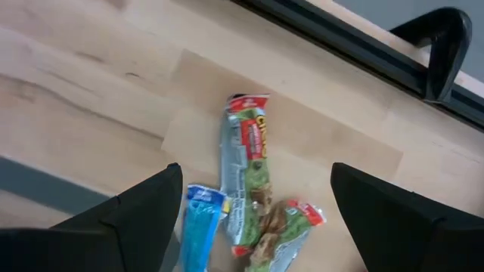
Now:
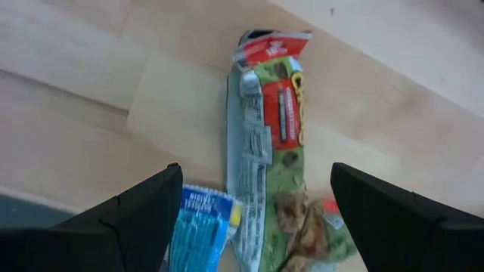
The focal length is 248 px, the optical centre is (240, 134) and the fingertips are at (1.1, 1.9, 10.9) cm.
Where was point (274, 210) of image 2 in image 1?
[250, 201]
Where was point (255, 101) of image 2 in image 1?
[236, 131]
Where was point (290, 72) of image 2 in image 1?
[255, 115]
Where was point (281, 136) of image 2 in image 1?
[251, 151]
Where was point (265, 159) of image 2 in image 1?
[243, 165]
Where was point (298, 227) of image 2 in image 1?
[266, 213]
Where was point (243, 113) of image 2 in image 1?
[230, 138]
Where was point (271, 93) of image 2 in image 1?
[244, 126]
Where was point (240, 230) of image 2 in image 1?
[229, 215]
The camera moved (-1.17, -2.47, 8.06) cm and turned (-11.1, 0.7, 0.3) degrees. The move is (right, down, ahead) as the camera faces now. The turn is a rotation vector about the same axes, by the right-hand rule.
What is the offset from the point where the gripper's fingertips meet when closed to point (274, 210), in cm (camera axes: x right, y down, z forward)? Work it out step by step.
Match in image 1: (250, 201)
Lens distortion: small
Without the rotation = (250, 201) rotated by (11.1, -0.7, -0.3) degrees = (247, 151)
Disparity in y = 151 − 210 = -59 px
Pixels from centre = 151 − 134 = 17 px
Depth = (focal length × move down − pixels from centre × move ahead) / disparity = (248 × (-2.47) − 17 × 8.06) / (-59) = (-612.56 − 137.02) / (-59) = -749.58 / (-59) = 12.7 cm
Right of the camera = (x − centre x) × depth / focal length = (274 − 240) × 12.7 / 248 = 1.7 cm
Down from the camera = (y − centre y) × depth / focal length = (210 − 134) × 12.7 / 248 = 3.9 cm
Offset = (right, down, depth) − fingertips = (1.7, 3.9, 12.7) − (1.1, 1.9, 10.9) = (0.6, 2.0, 1.8) cm
Would the fingertips close on that exact spot? no
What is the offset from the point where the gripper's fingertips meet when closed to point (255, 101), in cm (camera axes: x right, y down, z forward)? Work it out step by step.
Match in image 1: (236, 131)
Lens distortion: small
Without the rotation = (236, 131) rotated by (11.1, -0.7, -0.3) degrees = (233, 82)
Disparity in x = 233 − 255 = -22 px
Pixels from centre = 233 − 240 = -7 px
Depth = (focal length × move right − pixels from centre × move ahead) / disparity = (248 × (-1.17) − (-7) × 8.06) / (-22) = (-290.16 − (-56.42)) / (-22) = -233.74 / (-22) = 10.6 cm
Right of the camera = (x − centre x) × depth / focal length = (255 − 240) × 10.6 / 248 = 0.6 cm
Down from the camera = (y − centre y) × depth / focal length = (101 − 134) × 10.6 / 248 = -1.4 cm
Offset = (right, down, depth) − fingertips = (0.6, -1.4, 10.6) − (1.1, 1.9, 10.9) = (-0.5, -3.3, -0.3) cm
Would the fingertips close on that exact spot? no
